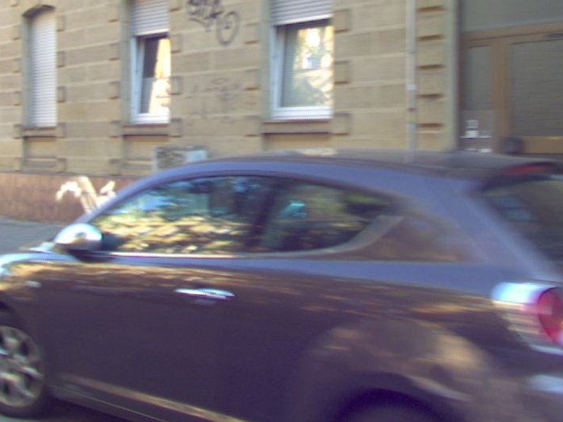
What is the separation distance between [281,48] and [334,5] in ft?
3.31

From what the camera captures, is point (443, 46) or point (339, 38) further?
point (339, 38)

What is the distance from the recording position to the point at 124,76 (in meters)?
12.0

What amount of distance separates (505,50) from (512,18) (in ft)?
3.56

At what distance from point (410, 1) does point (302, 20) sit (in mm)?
1661

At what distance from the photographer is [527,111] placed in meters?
8.13

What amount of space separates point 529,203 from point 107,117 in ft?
32.8

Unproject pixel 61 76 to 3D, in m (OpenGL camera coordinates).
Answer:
(-3.69, 2.19, -12.89)

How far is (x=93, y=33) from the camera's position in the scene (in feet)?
40.2

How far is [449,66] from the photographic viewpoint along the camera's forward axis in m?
8.34

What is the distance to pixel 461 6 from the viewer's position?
27.5 ft

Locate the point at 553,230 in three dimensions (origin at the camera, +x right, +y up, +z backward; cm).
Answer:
(89, -6, -282)

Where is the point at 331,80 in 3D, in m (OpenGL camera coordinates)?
(0.59, 1.58, -9.92)

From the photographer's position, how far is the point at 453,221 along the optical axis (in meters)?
2.90

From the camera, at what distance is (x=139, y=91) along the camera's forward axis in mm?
12099

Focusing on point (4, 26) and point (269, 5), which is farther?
point (4, 26)

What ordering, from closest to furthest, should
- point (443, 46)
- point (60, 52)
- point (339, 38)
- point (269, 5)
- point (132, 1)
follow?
point (443, 46) < point (339, 38) < point (269, 5) < point (132, 1) < point (60, 52)

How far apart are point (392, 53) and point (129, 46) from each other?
15.5 feet

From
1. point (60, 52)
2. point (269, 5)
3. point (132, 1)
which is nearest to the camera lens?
point (269, 5)

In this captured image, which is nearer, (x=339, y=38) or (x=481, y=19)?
(x=481, y=19)

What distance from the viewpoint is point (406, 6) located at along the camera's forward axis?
8.75 meters

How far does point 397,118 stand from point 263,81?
6.50 feet

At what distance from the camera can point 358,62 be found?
920cm
